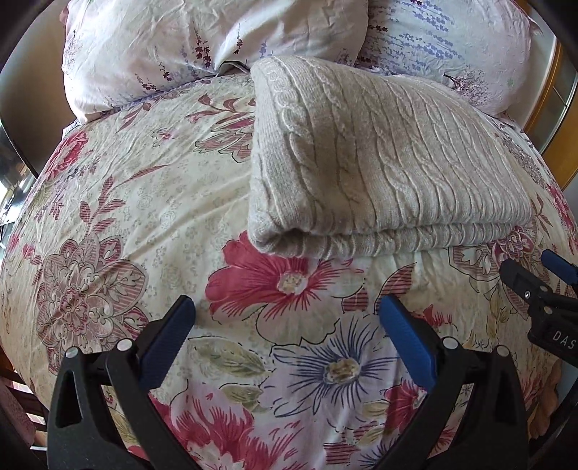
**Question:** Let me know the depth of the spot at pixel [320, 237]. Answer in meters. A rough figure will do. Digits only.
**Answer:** 0.11

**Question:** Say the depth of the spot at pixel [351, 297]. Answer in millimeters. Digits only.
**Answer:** 108

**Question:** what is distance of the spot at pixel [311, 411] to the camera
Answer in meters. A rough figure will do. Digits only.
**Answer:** 0.08

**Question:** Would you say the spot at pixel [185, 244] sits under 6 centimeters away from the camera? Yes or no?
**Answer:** No.

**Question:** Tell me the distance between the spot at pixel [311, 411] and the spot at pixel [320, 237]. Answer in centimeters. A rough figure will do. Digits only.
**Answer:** 9

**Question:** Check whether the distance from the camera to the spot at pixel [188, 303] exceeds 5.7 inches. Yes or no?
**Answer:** No.

